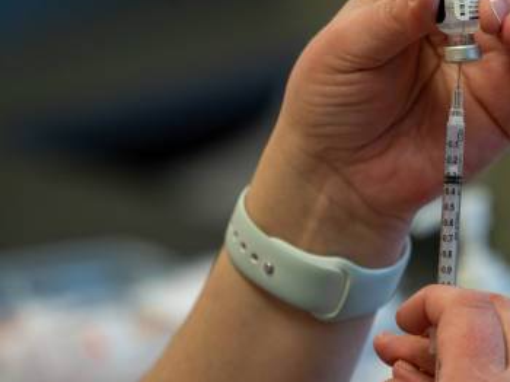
Distance of the white smartwatch from the lens in centimeters?

about 61.6 centimetres

Distance of the vaccine vial from the lens in centimeters?

about 54.3 centimetres

Distance of the syringe from the lens in centimeters?

about 58.4 centimetres

Distance of the spot at pixel (491, 147) from the lens in centimeters?

about 61.8 centimetres

Distance of the spot at pixel (96, 324) from the lens in centimeters?

about 78.2 centimetres

